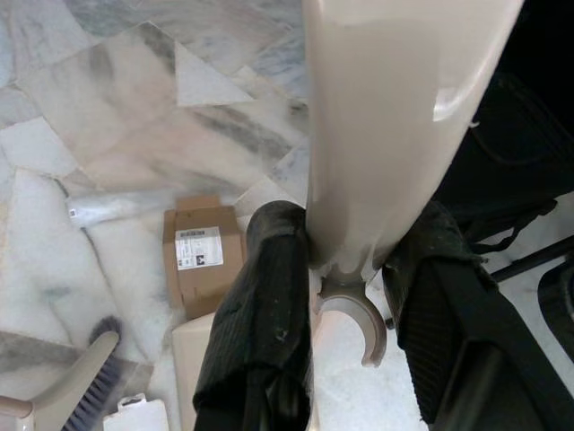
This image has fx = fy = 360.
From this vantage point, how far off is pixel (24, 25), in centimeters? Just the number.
100
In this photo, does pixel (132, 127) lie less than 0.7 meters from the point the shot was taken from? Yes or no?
No
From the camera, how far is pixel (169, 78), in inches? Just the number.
40
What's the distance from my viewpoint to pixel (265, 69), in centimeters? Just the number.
110
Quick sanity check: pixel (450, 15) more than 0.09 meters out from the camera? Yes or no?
No
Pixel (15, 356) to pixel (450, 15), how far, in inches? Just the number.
33
